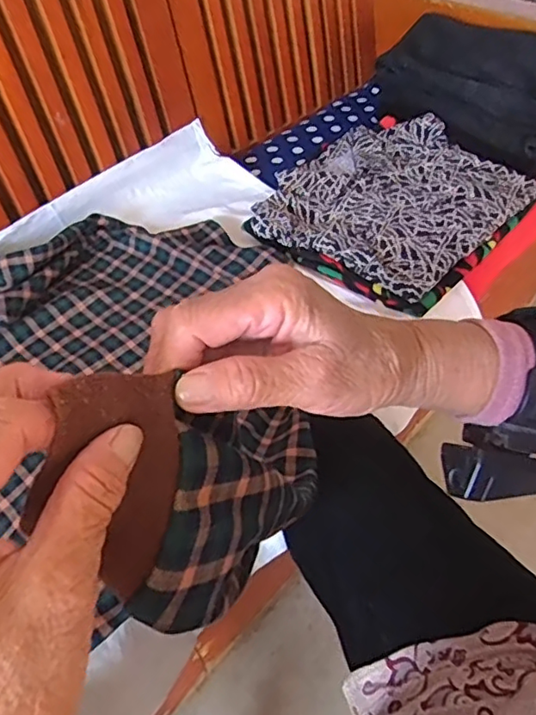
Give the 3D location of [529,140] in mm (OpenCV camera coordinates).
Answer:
(399, -330, 817)

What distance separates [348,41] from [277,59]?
0.187 metres

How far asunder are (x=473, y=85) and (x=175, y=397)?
2.827ft

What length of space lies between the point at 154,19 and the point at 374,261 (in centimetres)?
48.2

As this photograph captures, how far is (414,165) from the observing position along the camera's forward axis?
862 mm

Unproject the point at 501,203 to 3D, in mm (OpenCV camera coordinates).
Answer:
(328, -217, 766)

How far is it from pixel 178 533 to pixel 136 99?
762 millimetres

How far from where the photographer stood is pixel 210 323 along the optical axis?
0.793ft

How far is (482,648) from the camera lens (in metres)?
0.405

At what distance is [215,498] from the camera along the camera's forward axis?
25.7 centimetres

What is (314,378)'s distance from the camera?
24.3cm

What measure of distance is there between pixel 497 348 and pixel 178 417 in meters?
0.166

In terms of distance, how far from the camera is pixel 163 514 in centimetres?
23.5

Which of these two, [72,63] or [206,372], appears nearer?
[206,372]

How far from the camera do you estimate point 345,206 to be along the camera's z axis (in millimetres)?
822

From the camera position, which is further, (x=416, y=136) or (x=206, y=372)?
(x=416, y=136)

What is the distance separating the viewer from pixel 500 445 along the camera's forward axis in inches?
12.58

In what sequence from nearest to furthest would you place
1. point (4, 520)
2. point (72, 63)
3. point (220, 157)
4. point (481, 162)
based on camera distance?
point (4, 520) → point (72, 63) → point (481, 162) → point (220, 157)

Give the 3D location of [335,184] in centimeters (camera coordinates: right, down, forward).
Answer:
(10.5, -26.6, 84.8)

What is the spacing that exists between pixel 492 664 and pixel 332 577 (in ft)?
0.496

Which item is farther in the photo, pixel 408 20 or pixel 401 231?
pixel 408 20

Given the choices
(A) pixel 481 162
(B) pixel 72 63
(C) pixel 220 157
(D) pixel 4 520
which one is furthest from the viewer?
(C) pixel 220 157

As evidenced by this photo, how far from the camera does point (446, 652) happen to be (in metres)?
0.424
